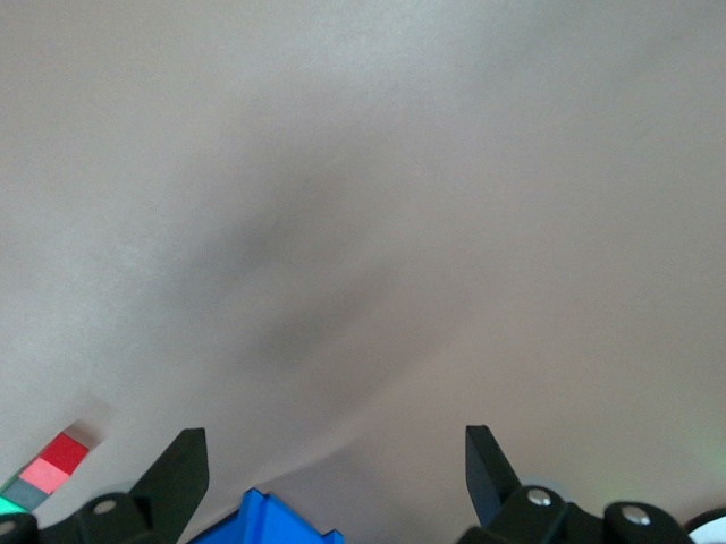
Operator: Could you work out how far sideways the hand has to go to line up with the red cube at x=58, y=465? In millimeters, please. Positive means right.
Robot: -291
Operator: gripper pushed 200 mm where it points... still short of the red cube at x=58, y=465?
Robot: Yes
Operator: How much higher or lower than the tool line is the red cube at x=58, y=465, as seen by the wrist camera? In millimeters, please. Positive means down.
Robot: 160
